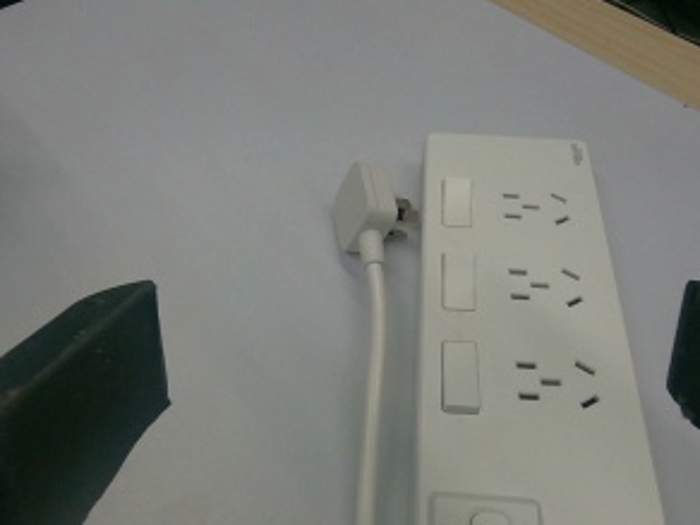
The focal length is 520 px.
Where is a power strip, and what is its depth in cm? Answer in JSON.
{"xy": [533, 483], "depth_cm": 18.2}
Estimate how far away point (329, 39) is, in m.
0.367
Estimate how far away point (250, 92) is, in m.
0.336
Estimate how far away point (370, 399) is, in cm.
20.6
